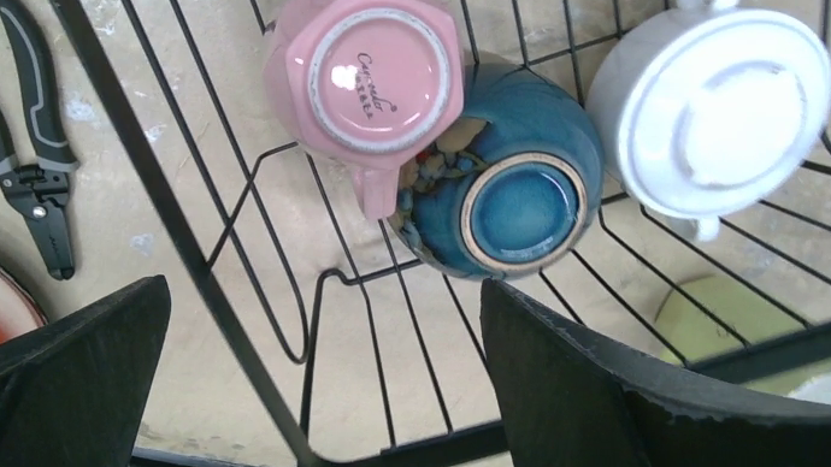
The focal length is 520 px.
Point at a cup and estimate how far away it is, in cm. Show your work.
Pixel: (708, 99)
Endpoints: (633, 29), (789, 176)
Apparent size = √((789 − 633)² + (176 − 29)²) = 214 px
True size ≈ 10.9 cm
Depth = focal length × true size ÷ apparent size = 520 × 10.9 ÷ 214 = 26.5 cm
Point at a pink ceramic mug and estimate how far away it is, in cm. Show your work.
Pixel: (365, 59)
Endpoints: (300, 141), (445, 8)
Apparent size = √((445 − 300)² + (141 − 8)²) = 197 px
True size ≈ 6.5 cm
Depth = focal length × true size ÷ apparent size = 520 × 6.5 ÷ 197 = 17.2 cm
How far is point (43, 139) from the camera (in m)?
0.297
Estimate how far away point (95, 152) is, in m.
0.312
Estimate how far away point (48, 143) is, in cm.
29.8
